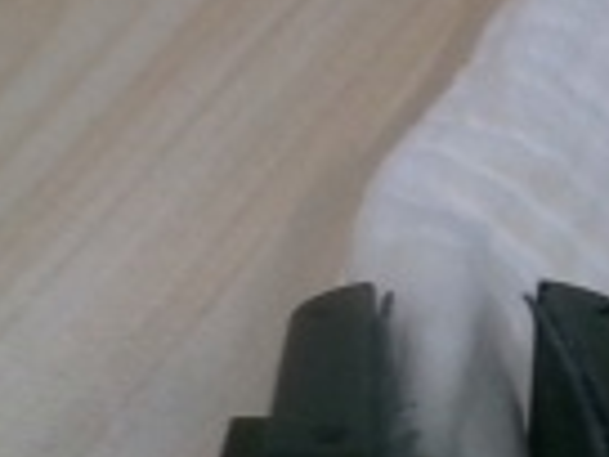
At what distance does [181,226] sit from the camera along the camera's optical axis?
5.08 inches

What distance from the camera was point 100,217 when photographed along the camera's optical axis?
0.127 meters

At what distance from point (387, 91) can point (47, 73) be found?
0.049 meters

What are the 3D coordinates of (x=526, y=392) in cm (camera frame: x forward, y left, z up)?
(9.8, -2.3, -1.7)

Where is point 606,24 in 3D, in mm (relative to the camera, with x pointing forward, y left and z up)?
(159, -50, 33)

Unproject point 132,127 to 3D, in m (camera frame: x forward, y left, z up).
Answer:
(0.136, 0.023, 0.014)

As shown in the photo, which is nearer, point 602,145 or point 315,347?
point 315,347

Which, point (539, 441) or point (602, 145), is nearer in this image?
point (539, 441)

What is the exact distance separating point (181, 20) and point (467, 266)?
0.066 metres

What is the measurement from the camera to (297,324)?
0.094m

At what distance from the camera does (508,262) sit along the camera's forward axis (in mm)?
115

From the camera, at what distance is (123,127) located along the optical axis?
136 millimetres

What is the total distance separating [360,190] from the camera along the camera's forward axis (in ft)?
0.447

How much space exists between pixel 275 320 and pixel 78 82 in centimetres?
4.4

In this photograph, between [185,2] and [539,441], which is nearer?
[539,441]

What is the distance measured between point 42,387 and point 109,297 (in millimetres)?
14

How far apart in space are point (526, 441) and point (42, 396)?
5.5 cm

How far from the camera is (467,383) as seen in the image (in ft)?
0.312

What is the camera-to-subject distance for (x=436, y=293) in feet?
0.333

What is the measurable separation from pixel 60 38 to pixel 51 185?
2.5 cm

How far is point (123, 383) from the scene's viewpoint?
115mm
